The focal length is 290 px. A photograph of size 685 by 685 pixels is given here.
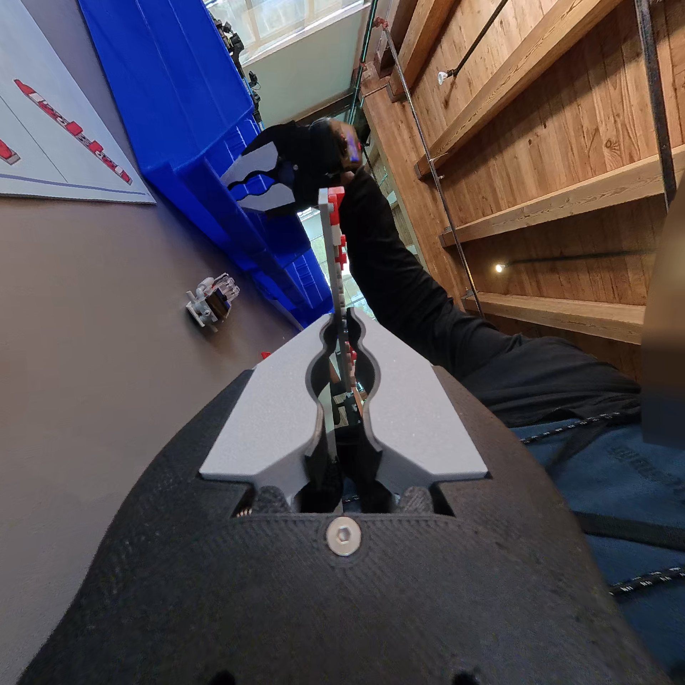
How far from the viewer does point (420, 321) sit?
47.3cm

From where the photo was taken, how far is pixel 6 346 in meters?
0.084

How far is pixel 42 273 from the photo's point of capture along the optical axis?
4.15 inches

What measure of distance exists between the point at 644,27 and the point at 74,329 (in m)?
2.597

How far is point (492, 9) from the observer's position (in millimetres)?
2744

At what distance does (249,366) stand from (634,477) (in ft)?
1.178

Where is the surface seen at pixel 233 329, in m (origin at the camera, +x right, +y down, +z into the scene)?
(-0.101, -0.012, 0.265)

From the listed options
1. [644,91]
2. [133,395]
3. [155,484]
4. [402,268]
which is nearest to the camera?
[155,484]

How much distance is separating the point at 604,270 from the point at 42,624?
391.7 centimetres

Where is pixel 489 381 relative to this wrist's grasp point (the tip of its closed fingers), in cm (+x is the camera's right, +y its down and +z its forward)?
(20.3, 7.1, 24.5)

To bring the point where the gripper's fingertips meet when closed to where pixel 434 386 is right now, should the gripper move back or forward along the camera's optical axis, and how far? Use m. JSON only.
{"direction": "back", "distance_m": 0.064}

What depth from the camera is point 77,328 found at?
10.9cm

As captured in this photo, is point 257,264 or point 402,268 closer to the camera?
point 257,264

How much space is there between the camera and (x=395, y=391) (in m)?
0.086

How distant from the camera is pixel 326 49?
150.12 inches

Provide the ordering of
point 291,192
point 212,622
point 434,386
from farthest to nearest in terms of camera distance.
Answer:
1. point 291,192
2. point 434,386
3. point 212,622

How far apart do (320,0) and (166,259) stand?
476.0 centimetres

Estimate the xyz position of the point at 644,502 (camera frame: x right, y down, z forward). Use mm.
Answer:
(250, 132, 237)

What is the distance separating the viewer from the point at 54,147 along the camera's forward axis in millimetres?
141

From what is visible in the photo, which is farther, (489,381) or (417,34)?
(417,34)

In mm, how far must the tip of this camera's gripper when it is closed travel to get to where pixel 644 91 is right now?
3272

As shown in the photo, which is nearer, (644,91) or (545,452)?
(545,452)

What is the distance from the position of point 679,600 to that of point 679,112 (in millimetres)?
3079

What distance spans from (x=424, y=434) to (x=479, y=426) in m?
0.015

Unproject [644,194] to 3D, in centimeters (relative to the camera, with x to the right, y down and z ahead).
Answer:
(207.2, -101.7, 197.2)

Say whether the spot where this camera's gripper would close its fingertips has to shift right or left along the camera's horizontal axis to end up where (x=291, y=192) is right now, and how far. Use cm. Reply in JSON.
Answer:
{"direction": "left", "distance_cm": 6.4}

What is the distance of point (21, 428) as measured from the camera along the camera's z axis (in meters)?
0.078
